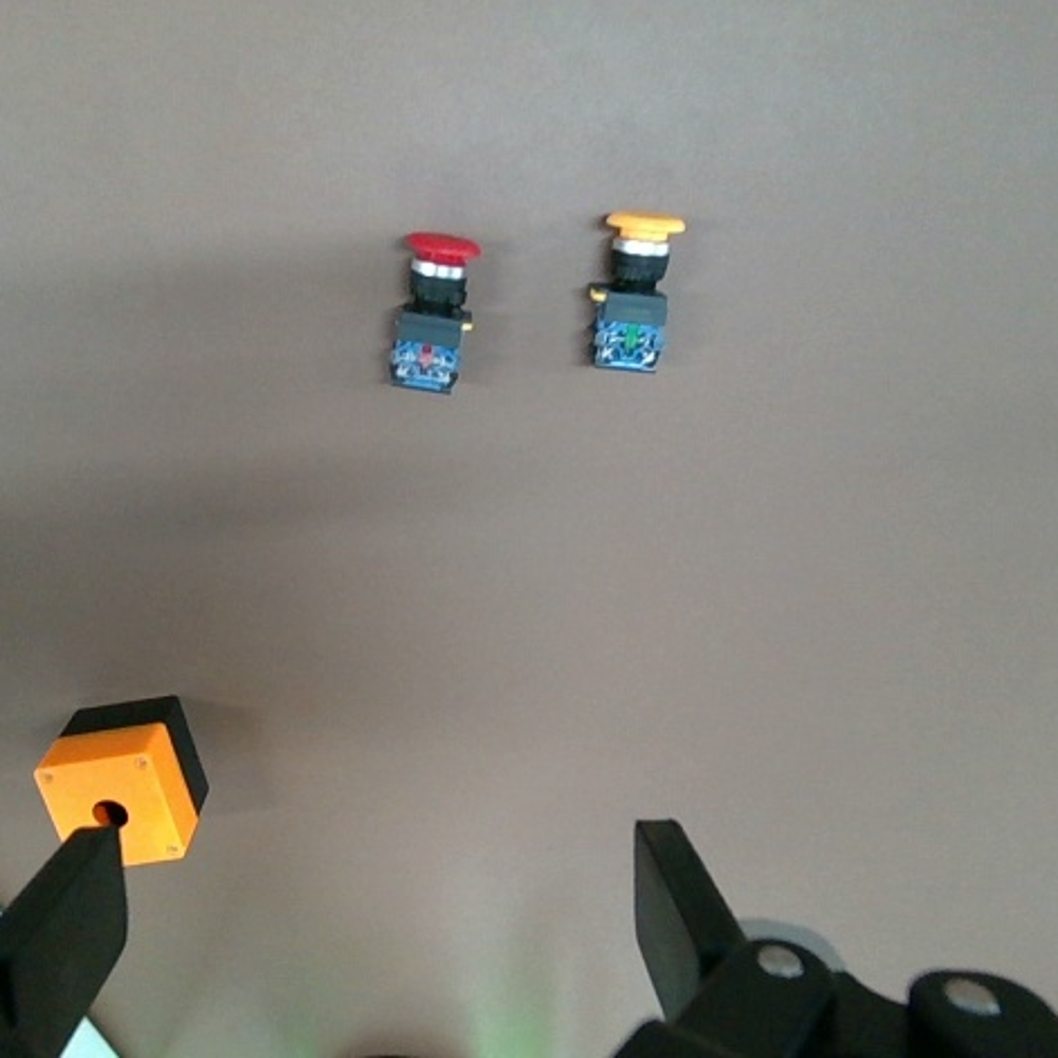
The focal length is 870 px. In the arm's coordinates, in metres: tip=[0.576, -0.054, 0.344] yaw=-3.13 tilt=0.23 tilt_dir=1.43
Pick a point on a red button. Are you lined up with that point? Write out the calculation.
Red button: pixel (434, 248)
Going straight down, the gripper lands at: (432, 417)
Gap right in the picture ≈ 0.004 m
Gap up in the picture ≈ 0.093 m
Picture right, in the arm's axes = (cos(yaw), sin(yaw)) = (cos(-3.13), sin(-3.13)) = (-1.000, -0.012)
Picture up, in the arm's axes = (-sin(yaw), cos(yaw)) = (0.012, -1.000)
Move = gap right · picture right + gap up · picture up = 0.004 · (-1.000, -0.012) + 0.093 · (0.012, -1.000) = (-0.003, -0.093) m
Target = tip + move = (0.576, -0.054) + (-0.003, -0.093) = (0.573, -0.147) m
Distance to move = √((-0.003)² + (-0.093)²) = 0.093 m
Lined up (within 0.02 m)? 0.093 ≥ 0.02, so no
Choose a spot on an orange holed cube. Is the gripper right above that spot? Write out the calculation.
Orange holed cube: pixel (124, 767)
Going straight down, the gripper lands at: (432, 417)
Gap right in the picture ≈ -0.180 m
Gap up in the picture ≈ -0.192 m
Picture right, in the arm's axes = (cos(yaw), sin(yaw)) = (cos(-3.13), sin(-3.13)) = (-1.000, -0.012)
Picture up, in the arm's axes = (-sin(yaw), cos(yaw)) = (0.012, -1.000)
Move = gap right · picture right + gap up · picture up = -0.180 · (-1.000, -0.012) + (-0.192) · (0.012, -1.000) = (0.178, 0.194) m
Target = tip + move = (0.576, -0.054) + (0.178, 0.194) = (0.754, 0.140) m
Distance to move = √(0.178² + 0.194²) = 0.263 m
Lined up (within 0.02 m)? 0.263 ≥ 0.02, so no
